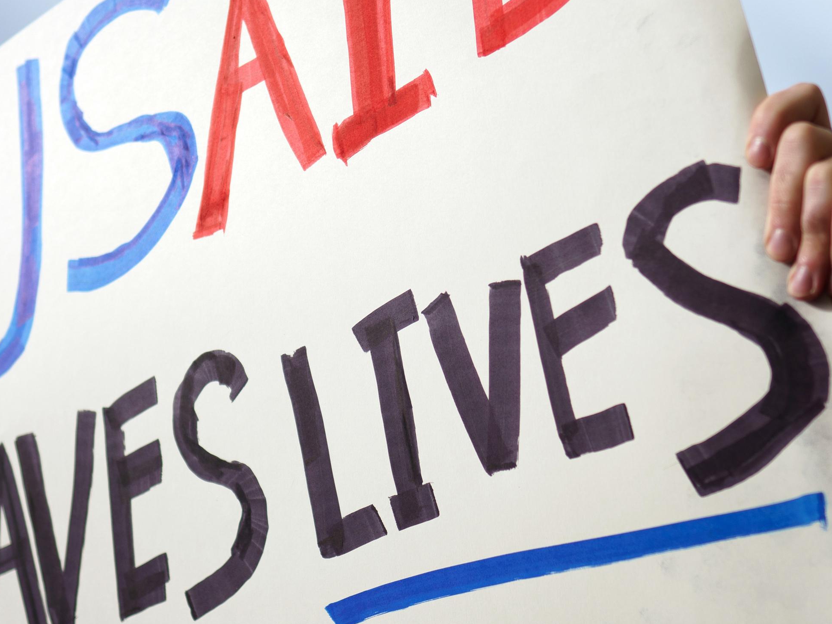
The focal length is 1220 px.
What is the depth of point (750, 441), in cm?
55.6
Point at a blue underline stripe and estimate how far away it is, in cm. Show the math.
Pixel: (577, 556)
Edge pixels: (325, 610), (823, 506)
Apparent size = sqrt((823 - 325)**2 + (610 - 506)**2) = 509 px
True size ~ 24.2 cm
Distance from the camera = focal length * true size / apparent size = 1220 * 24.2 / 509 = 58.0 cm
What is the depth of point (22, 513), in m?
0.778
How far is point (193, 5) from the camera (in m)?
0.793
